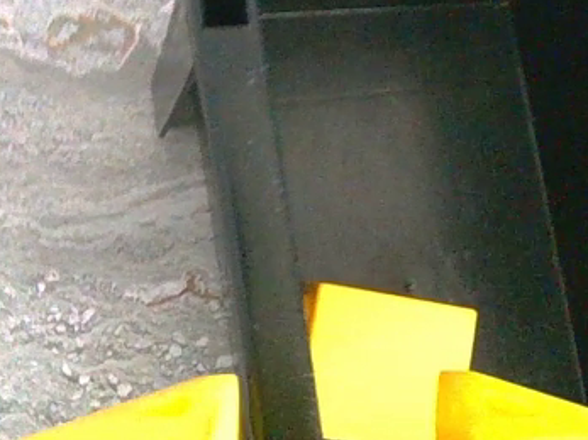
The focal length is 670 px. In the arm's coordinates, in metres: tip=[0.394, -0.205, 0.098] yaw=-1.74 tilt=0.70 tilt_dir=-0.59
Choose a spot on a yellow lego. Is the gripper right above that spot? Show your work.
Yellow lego: pixel (393, 363)
Going straight down, the gripper lands at: (334, 409)
Gap right in the image ≈ 0.029 m
Gap up in the image ≈ 0.001 m
Image right, in the arm's axes = (cos(yaw), sin(yaw)) = (cos(-1.74), sin(-1.74)) = (-0.168, -0.986)
Image up, in the arm's axes = (-sin(yaw), cos(yaw)) = (0.986, -0.168)
Move = gap right × image right + gap up × image up = 0.029 × (-0.168, -0.986) + 0.001 × (0.986, -0.168) = (-0.004, -0.029) m
New position = tip + move = (0.394, -0.205) + (-0.004, -0.029) = (0.390, -0.234) m
Distance to move = √((-0.004)² + (-0.029)²) = 0.029 m
Lined up (within 0.02 m)? 0.029 ≥ 0.02, so no
